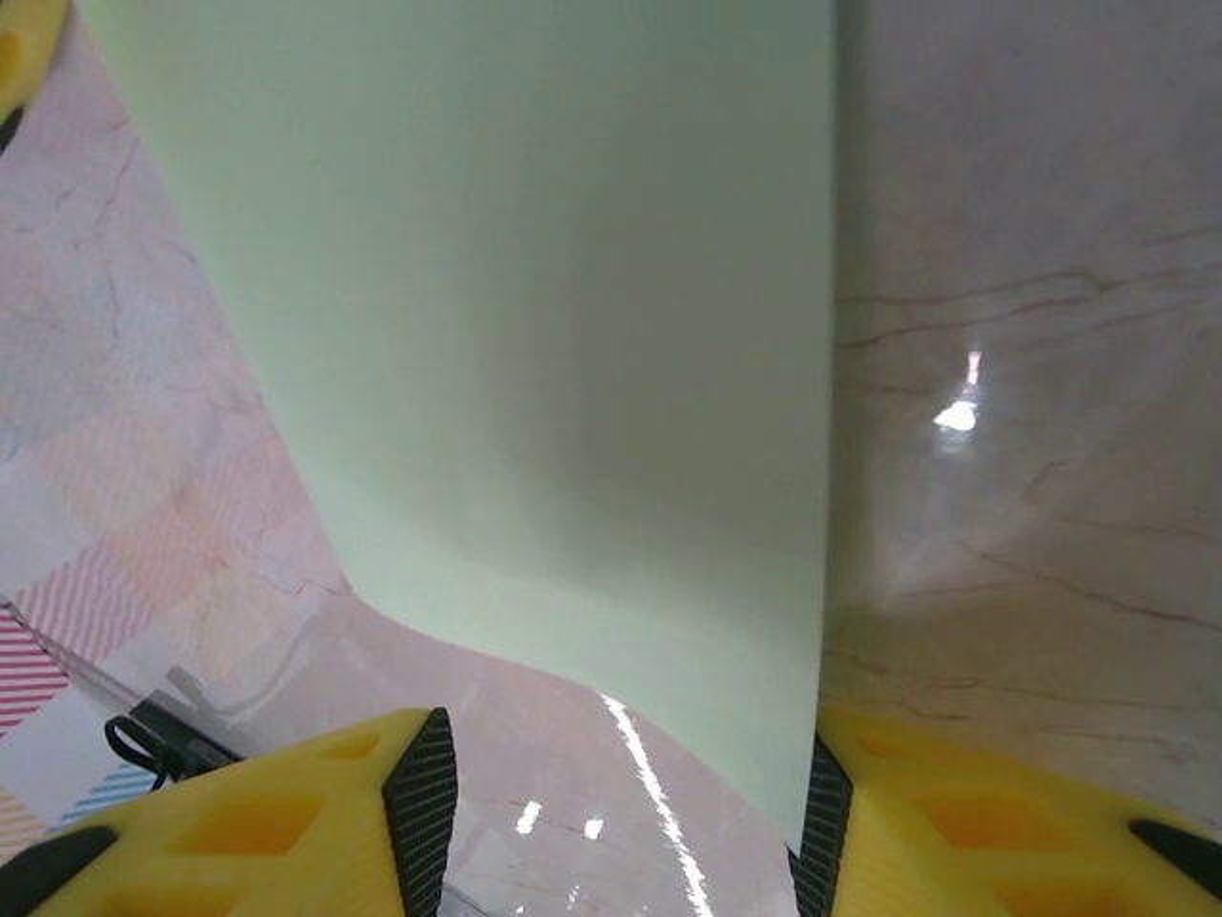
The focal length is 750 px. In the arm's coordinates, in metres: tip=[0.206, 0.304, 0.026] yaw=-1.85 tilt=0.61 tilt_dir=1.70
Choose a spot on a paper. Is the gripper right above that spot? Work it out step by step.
Paper: at (556, 344)
Where the gripper would land: (673, 657)
Error right in the image ≈ -0.015 m
Error up in the image ≈ 0.046 m
Image right, in the arm's axes = (cos(yaw), sin(yaw)) = (cos(-1.85), sin(-1.85)) = (-0.276, -0.961)
Image up, in the arm's axes = (-sin(yaw), cos(yaw)) = (0.961, -0.276)
Move = error right × image right + error up × image up = -0.015 × (-0.276, -0.961) + 0.046 × (0.961, -0.276) = (0.048, 0.002) m
New position = tip + move = (0.206, 0.304) + (0.048, 0.002) = (0.254, 0.306) m
Length of the move = √(0.048² + 0.002²) = 0.048 m
Lined up (within 0.02 m)? 0.048 ≥ 0.02, so no
